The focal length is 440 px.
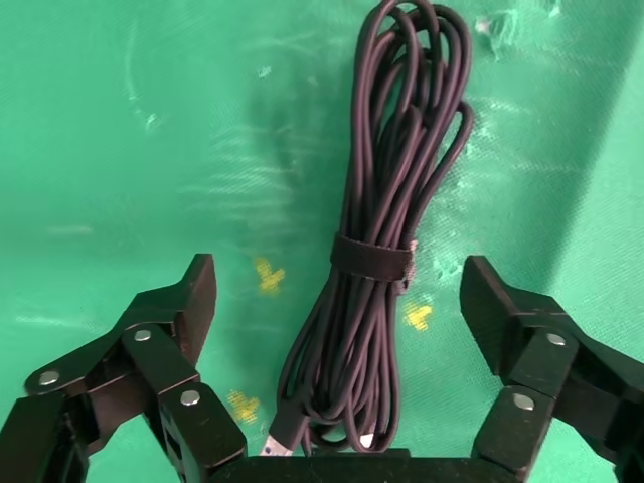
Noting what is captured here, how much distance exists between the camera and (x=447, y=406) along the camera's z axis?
185mm

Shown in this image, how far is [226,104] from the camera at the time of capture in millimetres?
162

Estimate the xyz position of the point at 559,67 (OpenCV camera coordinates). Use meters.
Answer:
(0.087, -0.064, 0.161)

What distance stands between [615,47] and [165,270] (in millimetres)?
188

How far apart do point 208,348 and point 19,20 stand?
0.141 metres

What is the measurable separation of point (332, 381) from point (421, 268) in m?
0.056

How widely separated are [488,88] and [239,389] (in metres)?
0.154

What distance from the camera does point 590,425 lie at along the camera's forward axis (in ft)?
0.353

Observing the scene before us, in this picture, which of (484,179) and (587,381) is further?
(484,179)

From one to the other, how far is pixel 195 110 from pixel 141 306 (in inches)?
3.07

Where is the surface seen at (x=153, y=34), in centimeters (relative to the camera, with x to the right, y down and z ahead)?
(-6.1, -7.5, 15.8)

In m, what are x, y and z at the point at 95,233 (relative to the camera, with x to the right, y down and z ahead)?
(-0.089, -0.003, 0.170)

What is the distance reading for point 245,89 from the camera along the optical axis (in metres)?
0.162

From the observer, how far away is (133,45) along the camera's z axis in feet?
0.519

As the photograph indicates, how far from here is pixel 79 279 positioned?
173mm

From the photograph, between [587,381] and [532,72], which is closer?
[587,381]

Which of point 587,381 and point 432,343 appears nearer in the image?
point 587,381

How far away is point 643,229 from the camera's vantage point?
172 mm

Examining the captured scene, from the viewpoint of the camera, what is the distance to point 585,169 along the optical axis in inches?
6.61

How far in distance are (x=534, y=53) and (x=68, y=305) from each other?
20.4cm

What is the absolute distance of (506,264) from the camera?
0.174 meters
